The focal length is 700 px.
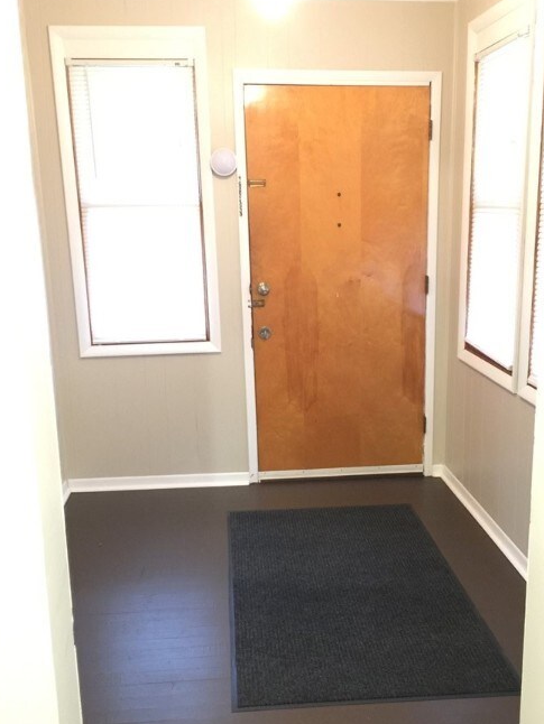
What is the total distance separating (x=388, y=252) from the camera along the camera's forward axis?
3816 mm

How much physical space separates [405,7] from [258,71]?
0.81 metres

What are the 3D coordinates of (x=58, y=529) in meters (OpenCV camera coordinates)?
(-0.37, 0.29, 1.23)

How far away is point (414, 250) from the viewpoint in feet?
12.6

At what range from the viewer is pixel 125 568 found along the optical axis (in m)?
3.14

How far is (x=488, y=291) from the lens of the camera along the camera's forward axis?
3352 mm

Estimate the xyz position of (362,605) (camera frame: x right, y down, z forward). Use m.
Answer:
(0.37, 0.98, 2.80)

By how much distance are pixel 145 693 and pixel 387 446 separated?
213 cm

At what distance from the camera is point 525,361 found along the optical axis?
2.92 m

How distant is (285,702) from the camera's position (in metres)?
2.26

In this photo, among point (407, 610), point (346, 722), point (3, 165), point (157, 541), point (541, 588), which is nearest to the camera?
point (3, 165)

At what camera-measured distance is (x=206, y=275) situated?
3765 millimetres

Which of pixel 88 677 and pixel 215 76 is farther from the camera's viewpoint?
pixel 215 76

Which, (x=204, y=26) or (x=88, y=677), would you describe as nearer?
(x=88, y=677)

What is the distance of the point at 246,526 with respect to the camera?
3.52 metres

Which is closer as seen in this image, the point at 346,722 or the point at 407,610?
the point at 346,722

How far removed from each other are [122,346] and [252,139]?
1287 millimetres

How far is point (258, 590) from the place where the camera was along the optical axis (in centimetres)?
293

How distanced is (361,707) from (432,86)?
2979 millimetres

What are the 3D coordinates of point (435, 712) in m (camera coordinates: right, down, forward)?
(0.52, 1.12, 2.20)

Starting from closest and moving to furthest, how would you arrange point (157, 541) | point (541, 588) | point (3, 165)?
point (3, 165), point (541, 588), point (157, 541)

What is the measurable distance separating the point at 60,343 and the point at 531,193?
8.04ft

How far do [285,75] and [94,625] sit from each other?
8.97 ft
